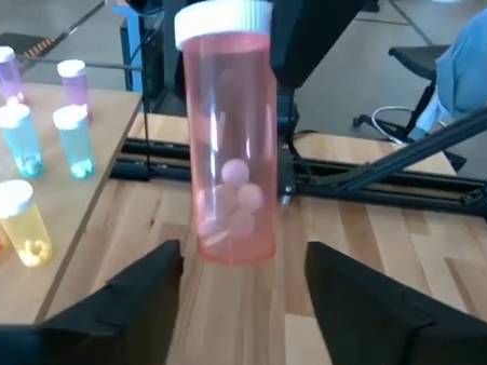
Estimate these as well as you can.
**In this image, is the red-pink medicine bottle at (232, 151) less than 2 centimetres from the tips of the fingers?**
No

